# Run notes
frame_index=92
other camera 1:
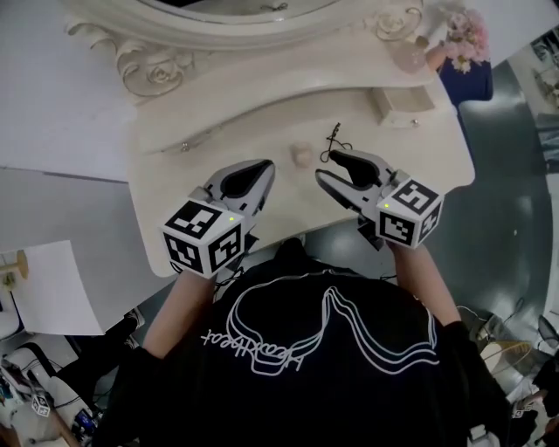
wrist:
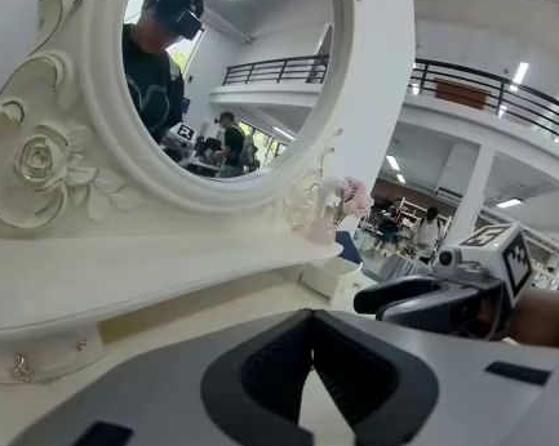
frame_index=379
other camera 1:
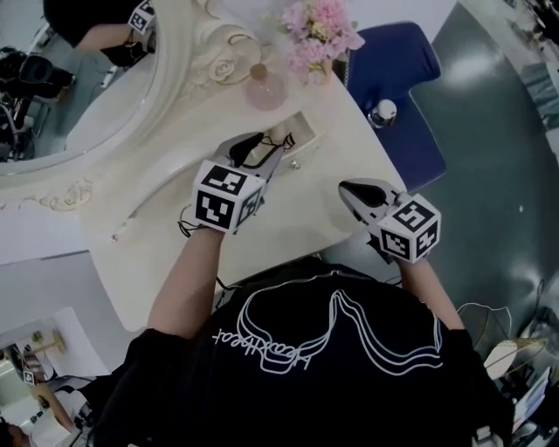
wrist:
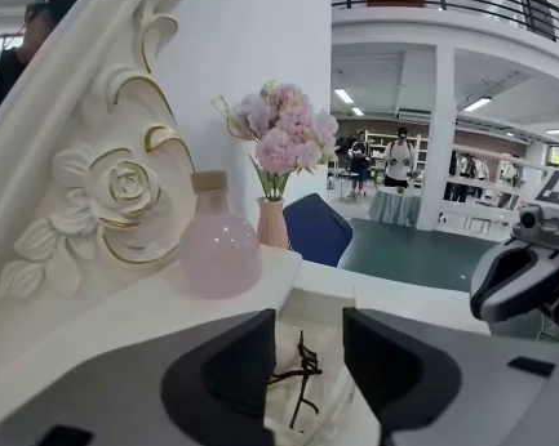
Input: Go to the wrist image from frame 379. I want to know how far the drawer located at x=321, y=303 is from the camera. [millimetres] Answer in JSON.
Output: {"value_mm": 212}
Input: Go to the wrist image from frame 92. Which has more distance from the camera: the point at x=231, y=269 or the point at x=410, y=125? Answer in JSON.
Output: {"value": "point at x=410, y=125"}
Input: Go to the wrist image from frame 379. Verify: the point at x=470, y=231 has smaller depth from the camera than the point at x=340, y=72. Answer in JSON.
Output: {"value": true}
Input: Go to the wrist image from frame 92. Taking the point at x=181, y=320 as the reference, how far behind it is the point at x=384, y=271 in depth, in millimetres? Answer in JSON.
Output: {"value_mm": 2560}
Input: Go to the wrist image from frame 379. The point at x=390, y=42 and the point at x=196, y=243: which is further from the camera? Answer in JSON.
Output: {"value": "point at x=390, y=42"}
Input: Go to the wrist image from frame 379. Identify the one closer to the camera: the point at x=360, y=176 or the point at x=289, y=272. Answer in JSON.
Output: {"value": "point at x=289, y=272"}
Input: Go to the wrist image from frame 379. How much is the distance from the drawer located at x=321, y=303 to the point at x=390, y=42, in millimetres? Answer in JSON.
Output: {"value_mm": 2979}
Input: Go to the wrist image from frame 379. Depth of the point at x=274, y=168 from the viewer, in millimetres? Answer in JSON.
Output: {"value_mm": 189}
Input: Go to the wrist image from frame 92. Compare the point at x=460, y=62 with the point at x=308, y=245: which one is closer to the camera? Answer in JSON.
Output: {"value": "point at x=308, y=245"}
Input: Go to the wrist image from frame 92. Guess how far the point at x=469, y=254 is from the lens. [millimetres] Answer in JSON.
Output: {"value_mm": 155}
